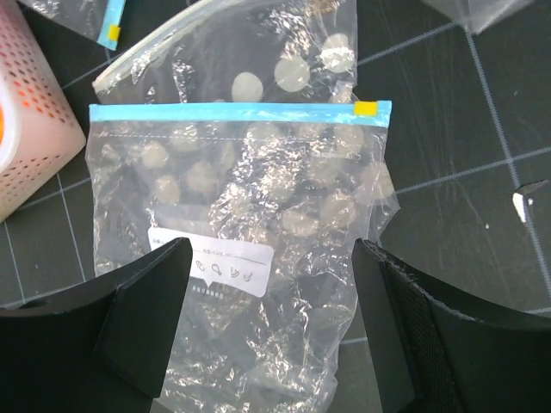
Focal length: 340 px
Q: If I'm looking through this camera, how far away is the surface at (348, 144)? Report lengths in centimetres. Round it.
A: 25 cm
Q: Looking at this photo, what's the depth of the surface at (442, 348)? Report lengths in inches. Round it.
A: 3 in
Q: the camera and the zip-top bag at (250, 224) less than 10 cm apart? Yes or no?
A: No
